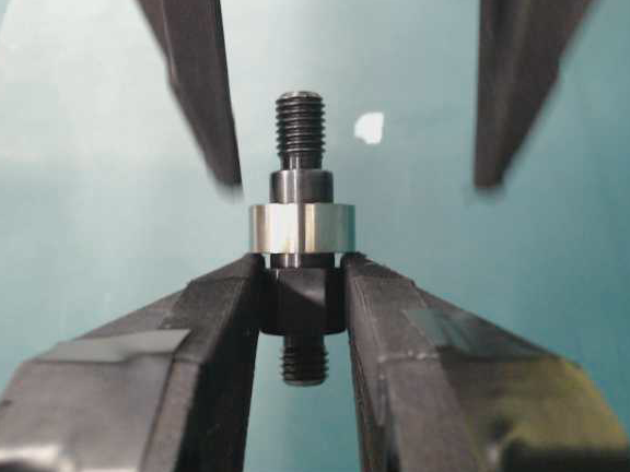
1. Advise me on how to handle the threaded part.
Grip the smooth section, avoiding the threads.
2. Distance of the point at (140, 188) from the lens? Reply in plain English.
The point at (140, 188) sits 29.5 cm from the camera.
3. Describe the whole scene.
Dark gripper jaws hold a black metal part with threads at both ends and a shiny silver ring around its middle. Two more dark, blurry prongs reach in from the top. The background is a plain teal surface with a bright white spot.
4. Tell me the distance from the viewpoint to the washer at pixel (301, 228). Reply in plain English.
In this image, the depth of the washer at pixel (301, 228) is roughly 14.9 cm.
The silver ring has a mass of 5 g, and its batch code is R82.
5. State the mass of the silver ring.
5 g
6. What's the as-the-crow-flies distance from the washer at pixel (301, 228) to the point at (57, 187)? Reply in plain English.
distance from the washer at pixel (301, 228) to the point at (57, 187) is roughly 18.3 cm
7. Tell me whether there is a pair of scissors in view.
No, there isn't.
